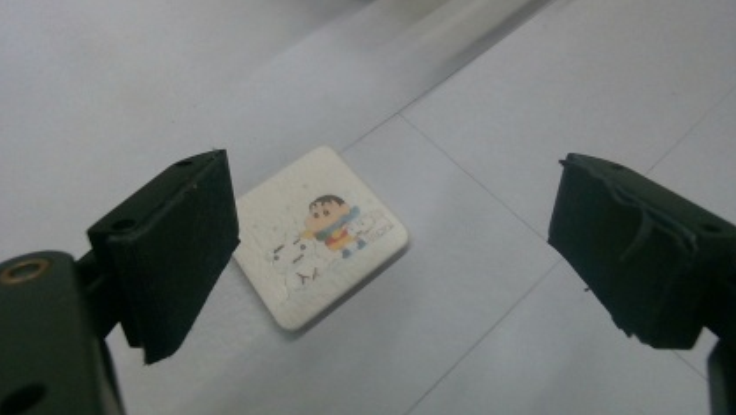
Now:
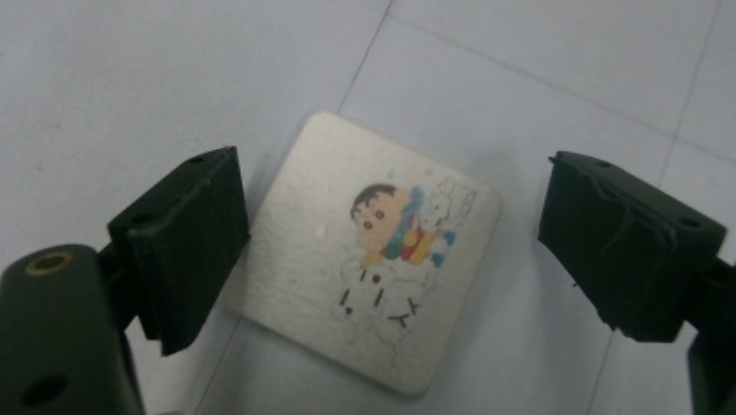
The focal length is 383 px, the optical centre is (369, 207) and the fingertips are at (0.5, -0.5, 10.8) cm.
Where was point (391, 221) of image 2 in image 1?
[331, 219]
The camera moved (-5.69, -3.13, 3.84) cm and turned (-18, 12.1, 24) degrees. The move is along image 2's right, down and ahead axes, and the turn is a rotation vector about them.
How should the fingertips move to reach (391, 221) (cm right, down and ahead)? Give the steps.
Match in image 1: (331, 219)
Lens distortion: small
Corrected for the turn = (331, 219) rotated by (18, -12.1, -24) degrees = (228, 131)
Parallax in x = 228 − 391 = -163 px
Pixels from centre = 228 − 369 = -141 px
Depth = (focal length × move right − pixels from centre × move ahead) ÷ parallax = (383 × (-5.69) − (-141) × 3.84) ÷ (-163) = (-2179.27 − (-541.44)) ÷ (-163) = -1637.83 ÷ (-163) = 10.0 cm
Right of the camera = (x − centre x) × depth ÷ focal length = (391 − 369) × 10.0 ÷ 383 = 0.6 cm
Down from the camera = (y − centre y) × depth ÷ focal length = (221 − 207) × 10.0 ÷ 383 = 0.4 cm
From the fingertips = (right, down, depth) − fingertips = (0.6, 0.4, 10.0) − (0.5, -0.5, 10.8) = (0.1, 0.9, -0.8) cm
If I closed now, would that point be between the fingertips? yes
